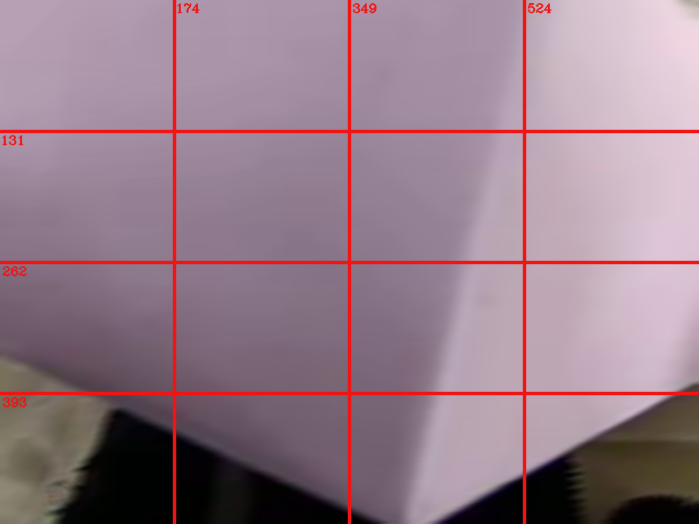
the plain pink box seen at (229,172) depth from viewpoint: 61 mm
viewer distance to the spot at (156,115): 64 mm
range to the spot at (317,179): 59 mm
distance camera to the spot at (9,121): 69 mm
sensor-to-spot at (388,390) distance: 58 mm
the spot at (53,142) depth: 68 mm
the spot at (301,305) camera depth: 60 mm
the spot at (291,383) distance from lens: 61 mm
